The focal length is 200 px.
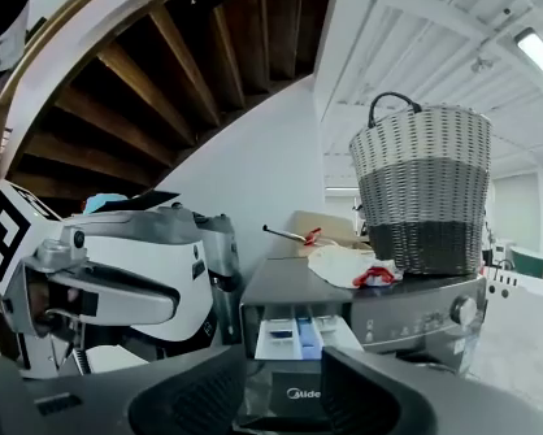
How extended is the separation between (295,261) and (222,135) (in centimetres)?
150.6

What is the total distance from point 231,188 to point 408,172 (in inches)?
61.19

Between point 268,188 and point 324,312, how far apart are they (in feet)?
5.151

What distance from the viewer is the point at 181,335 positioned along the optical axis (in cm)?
47.6

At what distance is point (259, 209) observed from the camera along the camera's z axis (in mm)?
1823

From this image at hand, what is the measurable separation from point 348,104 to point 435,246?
275.1 cm

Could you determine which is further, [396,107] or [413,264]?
[396,107]

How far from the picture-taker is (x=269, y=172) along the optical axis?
1828 millimetres

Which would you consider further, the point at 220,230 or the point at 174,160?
the point at 174,160

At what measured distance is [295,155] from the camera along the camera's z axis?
72.92 inches

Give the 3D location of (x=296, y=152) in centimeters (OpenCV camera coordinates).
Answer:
(23.7, -62.4, 185.2)

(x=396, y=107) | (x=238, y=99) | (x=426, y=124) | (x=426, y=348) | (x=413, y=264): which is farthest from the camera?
(x=396, y=107)

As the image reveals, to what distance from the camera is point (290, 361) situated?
175 millimetres

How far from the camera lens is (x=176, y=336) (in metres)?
0.461

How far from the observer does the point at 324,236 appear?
161.7 centimetres

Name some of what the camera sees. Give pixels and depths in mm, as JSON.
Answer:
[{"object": "wicker basket", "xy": [422, 185], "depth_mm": 400}, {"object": "drawer", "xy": [292, 338], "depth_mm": 293}]

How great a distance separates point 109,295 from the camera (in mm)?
111

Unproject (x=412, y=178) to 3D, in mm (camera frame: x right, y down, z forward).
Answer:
(339, -106, 415)
